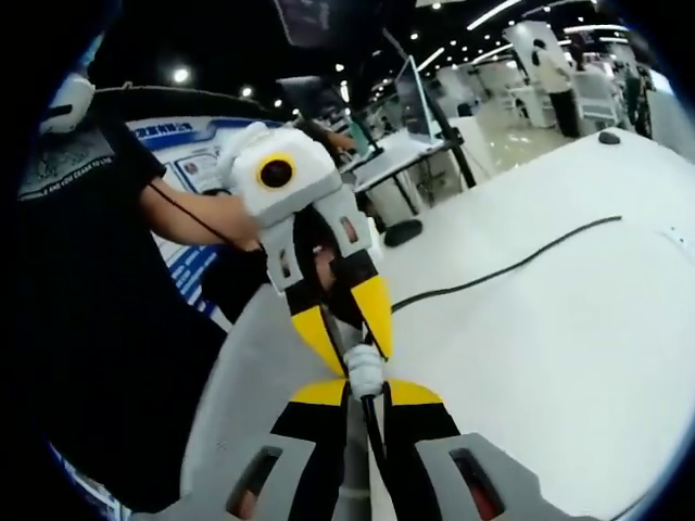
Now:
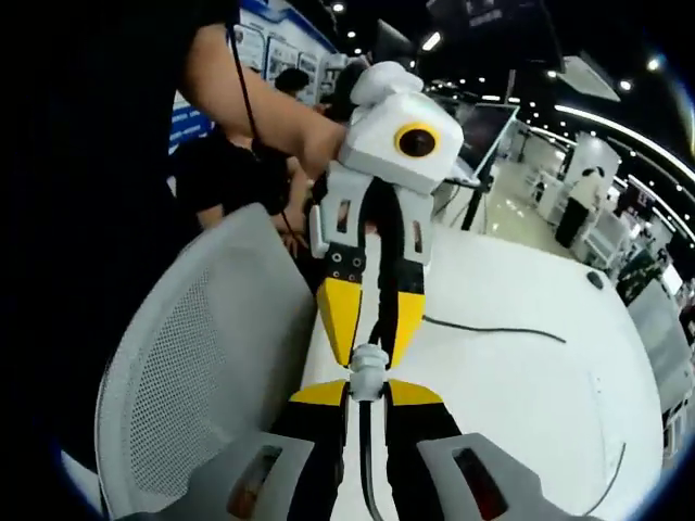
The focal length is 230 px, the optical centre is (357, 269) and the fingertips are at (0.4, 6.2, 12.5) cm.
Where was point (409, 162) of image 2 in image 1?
[289, 188]
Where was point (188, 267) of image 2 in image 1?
[231, 352]
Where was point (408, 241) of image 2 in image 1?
[342, 239]
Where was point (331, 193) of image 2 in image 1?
[270, 253]
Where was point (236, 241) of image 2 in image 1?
[263, 319]
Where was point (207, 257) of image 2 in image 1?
[245, 339]
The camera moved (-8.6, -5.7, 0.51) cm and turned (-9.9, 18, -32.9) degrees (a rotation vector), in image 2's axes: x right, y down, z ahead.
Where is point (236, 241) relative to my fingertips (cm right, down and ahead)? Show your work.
Same point in image 1: (263, 319)
Lens distortion: small
Without the rotation = (263, 319) rotated by (9.9, -18, 32.9) degrees = (163, 192)
Disparity in x = 163 - 236 = -73 px
Pixels from centre = 163 - 357 = -194 px
Depth = (focal length × move right - pixels from centre × move ahead) / disparity = (230 × (-8.6) - (-194) × 0.51) / (-73) = (-1978 - (-98.94)) / (-73) = -1879.06 / (-73) = 25.7 cm
Right of the camera ≈ -15.1 cm
Down from the camera ≈ -3.5 cm
Offset = (right, down, depth) - fingertips = (-15.1, -3.5, 25.7) - (0.4, 6.2, 12.5) = (-15.5, -9.7, 13.2) cm
Would closing now pinch that exact spot? no
